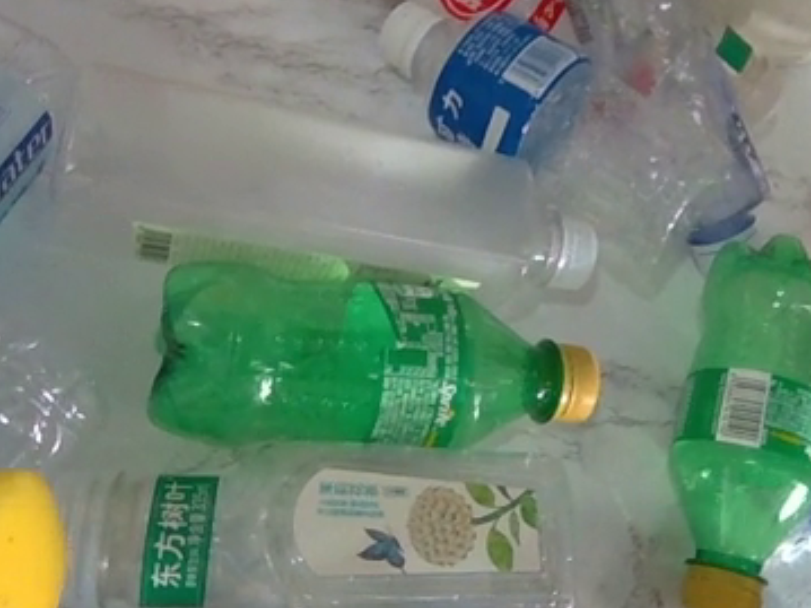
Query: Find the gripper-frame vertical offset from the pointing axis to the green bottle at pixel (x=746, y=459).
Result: Down: 6.6 inches.
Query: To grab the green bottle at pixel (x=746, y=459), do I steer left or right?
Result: Right.
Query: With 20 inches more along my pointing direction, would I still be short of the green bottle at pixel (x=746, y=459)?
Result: No.
